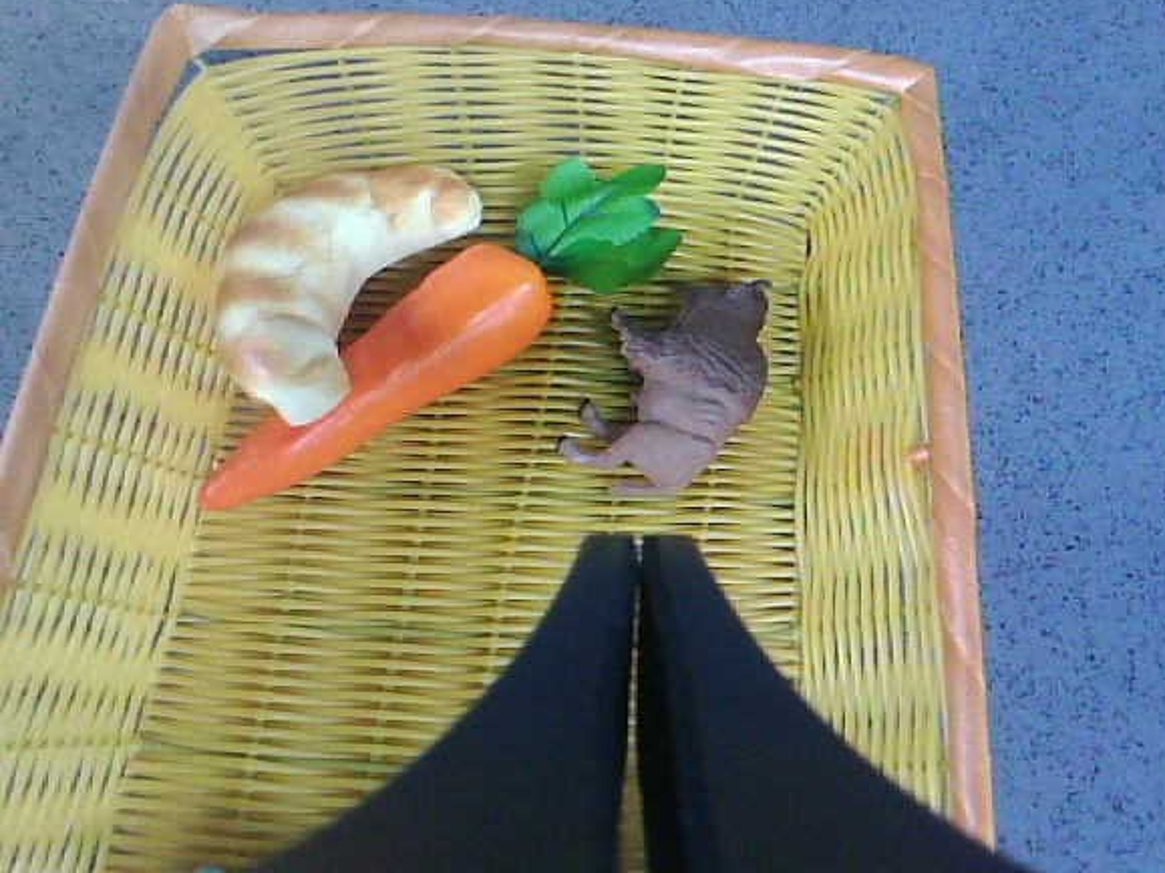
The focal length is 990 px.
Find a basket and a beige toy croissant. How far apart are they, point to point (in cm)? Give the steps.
Basket: at (222, 672), depth ≈ 33.5 cm
Beige toy croissant: at (302, 258), depth ≈ 34.0 cm
Difference across the image ≈ 14.2 cm
Depth difference = 34.0 − 33.5 = 0.5 cm
Total distance = √(difference across the image² + depth difference²) = √(14.2² + 0.5²) = 14.2 cm
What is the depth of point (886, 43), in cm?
45.4
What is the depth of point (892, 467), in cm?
33.1
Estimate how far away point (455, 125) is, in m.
0.381
